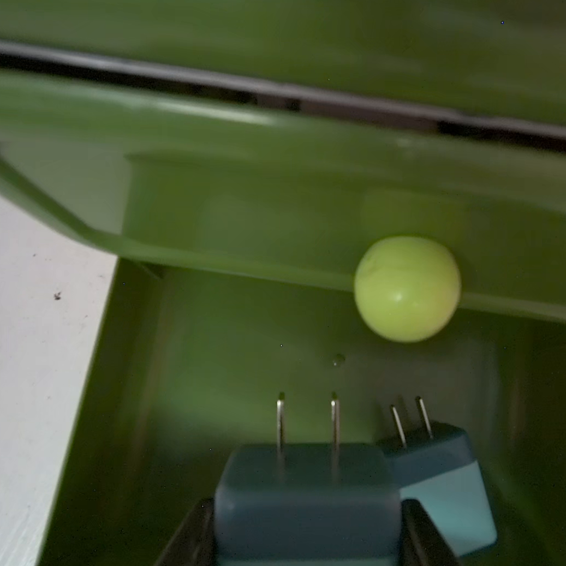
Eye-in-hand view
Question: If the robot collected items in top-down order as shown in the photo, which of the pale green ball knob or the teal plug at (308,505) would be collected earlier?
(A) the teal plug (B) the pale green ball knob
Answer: B

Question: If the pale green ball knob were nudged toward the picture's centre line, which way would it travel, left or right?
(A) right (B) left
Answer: B

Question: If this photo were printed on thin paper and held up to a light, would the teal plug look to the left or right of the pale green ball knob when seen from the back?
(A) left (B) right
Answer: B

